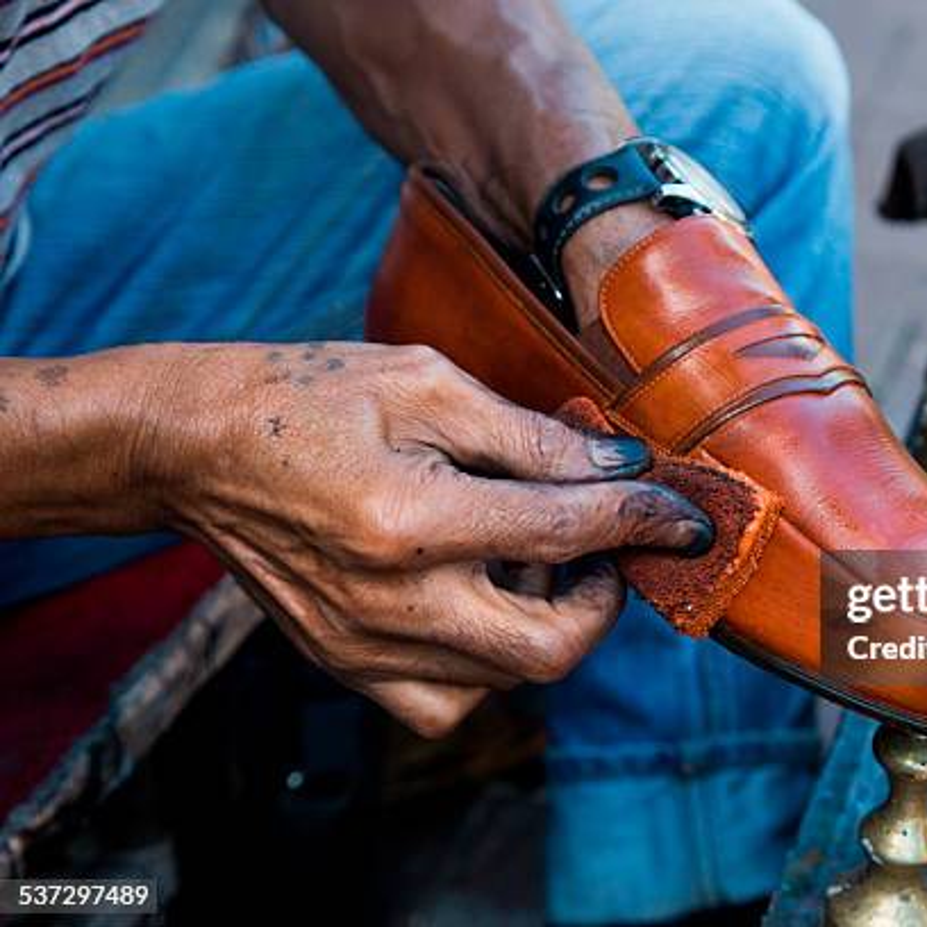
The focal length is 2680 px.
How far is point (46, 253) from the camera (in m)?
1.011
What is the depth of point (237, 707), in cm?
112.0
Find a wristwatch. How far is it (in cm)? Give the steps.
Pixel: (625, 187)
Endpoints: (535, 223), (710, 173)
Size in pixels = sqrt((710 - 535)**2 + (223 - 173)**2) = 182 px
Physical size ~ 5.9 cm
Distance = focal length * physical size / size in pixels = 2680 * 5.9 / 182 = 86.9 cm
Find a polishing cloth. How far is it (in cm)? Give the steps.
Pixel: (730, 521)
Endpoints: (585, 398), (730, 600)
Size in pixels = sqrt((730 - 585)**2 + (600 - 398)**2) = 249 px
Physical size ~ 7.5 cm
Distance = focal length * physical size / size in pixels = 2680 * 7.5 / 249 = 80.7 cm
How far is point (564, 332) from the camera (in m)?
0.839
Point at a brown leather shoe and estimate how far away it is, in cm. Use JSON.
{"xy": [750, 423], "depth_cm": 81.1}
